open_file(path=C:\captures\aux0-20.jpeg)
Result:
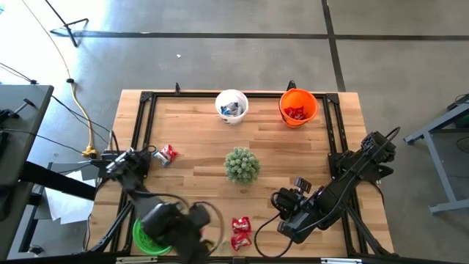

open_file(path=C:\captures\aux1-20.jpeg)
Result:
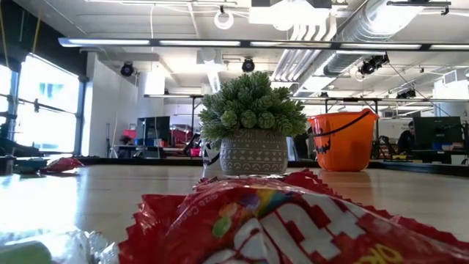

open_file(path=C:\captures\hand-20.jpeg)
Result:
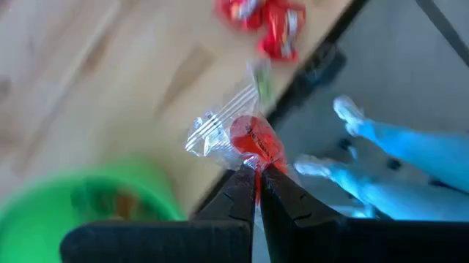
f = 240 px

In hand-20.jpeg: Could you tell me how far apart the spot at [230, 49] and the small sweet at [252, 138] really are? 23.3 centimeters.
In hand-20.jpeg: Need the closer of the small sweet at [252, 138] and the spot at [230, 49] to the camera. The small sweet at [252, 138].
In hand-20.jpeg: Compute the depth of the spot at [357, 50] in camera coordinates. 119.8 centimeters.
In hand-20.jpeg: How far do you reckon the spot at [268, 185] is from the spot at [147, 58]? 27.2 centimeters.
